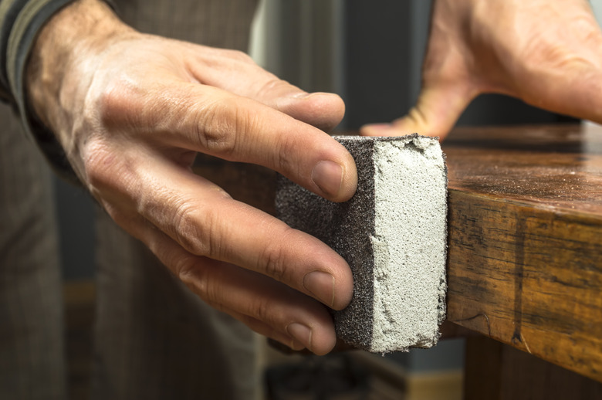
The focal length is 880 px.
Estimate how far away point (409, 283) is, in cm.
28.4
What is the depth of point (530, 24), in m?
0.40
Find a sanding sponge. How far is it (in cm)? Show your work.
Location: (384, 240)
Edge pixels: (373, 138), (397, 350)
Span in the image = √((397 - 373)² + (350 - 138)²) = 213 px
Real span ≈ 6.8 cm
Distance = focal length · real span / span in the image = 880 · 6.8 / 213 = 28.1 cm
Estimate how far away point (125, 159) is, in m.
0.33
